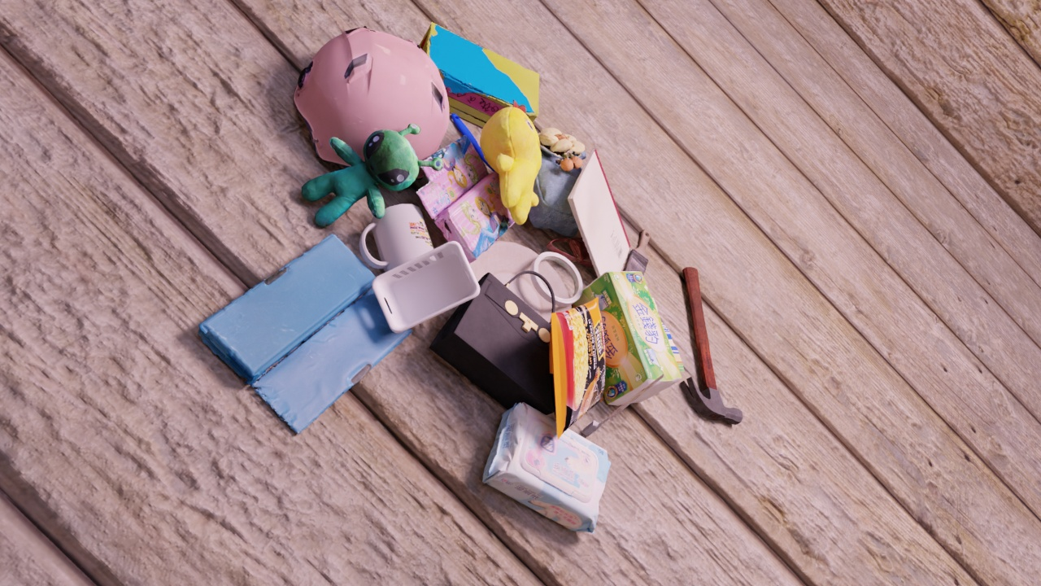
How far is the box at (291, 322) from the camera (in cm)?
93.7
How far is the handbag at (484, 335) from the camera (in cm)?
105.9
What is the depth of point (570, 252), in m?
1.221
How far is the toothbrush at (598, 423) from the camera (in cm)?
104.1
